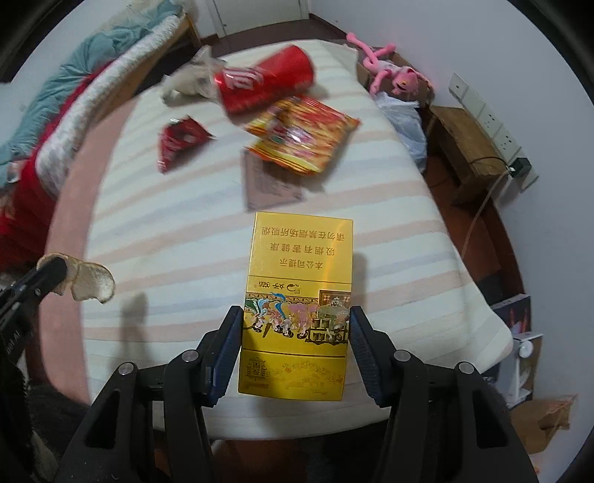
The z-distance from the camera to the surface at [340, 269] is 114 millimetres.
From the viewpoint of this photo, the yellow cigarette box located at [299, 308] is 110 millimetres away.
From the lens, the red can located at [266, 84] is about 186 millimetres away.
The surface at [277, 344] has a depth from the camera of 107 millimetres.
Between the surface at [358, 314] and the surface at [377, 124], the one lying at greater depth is the surface at [377, 124].
